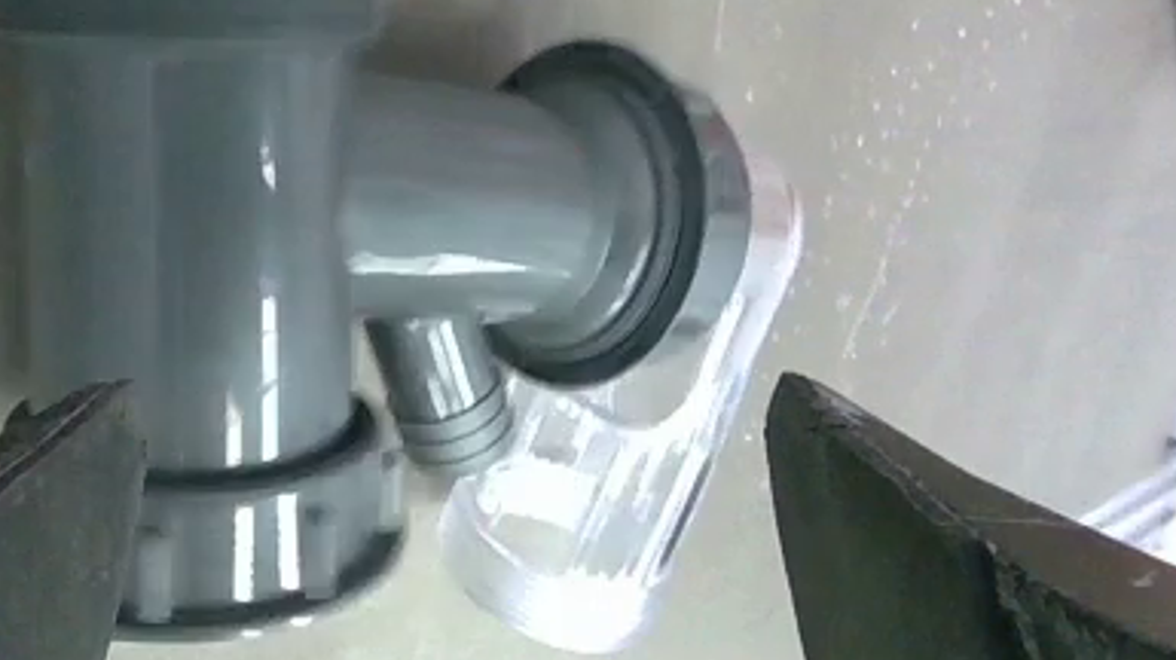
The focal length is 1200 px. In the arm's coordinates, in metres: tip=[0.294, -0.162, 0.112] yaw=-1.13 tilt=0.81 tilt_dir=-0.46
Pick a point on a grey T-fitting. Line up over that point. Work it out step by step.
Grey T-fitting: pixel (200, 304)
Spot straight below the gripper: (300, 318)
Offset right in the image ≈ -0.014 m
Offset up in the image ≈ 0.007 m
Image right, in the arm's axes = (cos(yaw), sin(yaw)) = (cos(-1.13), sin(-1.13)) = (0.427, -0.904)
Image up, in the arm's axes = (-sin(yaw), cos(yaw)) = (0.904, 0.427)
Move = offset right × image right + offset up × image up = -0.014 × (0.427, -0.904) + 0.007 × (0.904, 0.427) = (0.000, 0.016) m
Target = tip + move = (0.294, -0.162) + (0.000, 0.016) = (0.294, -0.146) m
Distance to move = √(0.000² + 0.016²) = 0.016 m
Lined up already (within 0.02 m)? 0.016 < 0.02, so yes
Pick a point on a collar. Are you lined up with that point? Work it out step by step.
Collar: pixel (627, 233)
Spot straight below the gripper: (300, 318)
Offset right in the image ≈ 0.071 m
Offset up in the image ≈ -0.006 m, after correcting for the viewing angle (in raw pixels, the point is above the landing spot)
Image right, in the arm's axes = (cos(yaw), sin(yaw)) = (cos(-1.13), sin(-1.13)) = (0.427, -0.904)
Image up, in the arm's axes = (-sin(yaw), cos(yaw)) = (0.904, 0.427)
Move = offset right × image right + offset up × image up = 0.071 × (0.427, -0.904) + (-0.006) × (0.904, 0.427) = (0.025, -0.067) m
Target = tip + move = (0.294, -0.162) + (0.025, -0.067) = (0.319, -0.229) m
Distance to move = √(0.025² + (-0.067)²) = 0.072 m
Lined up (within 0.02 m)? 0.072 ≥ 0.02, so no
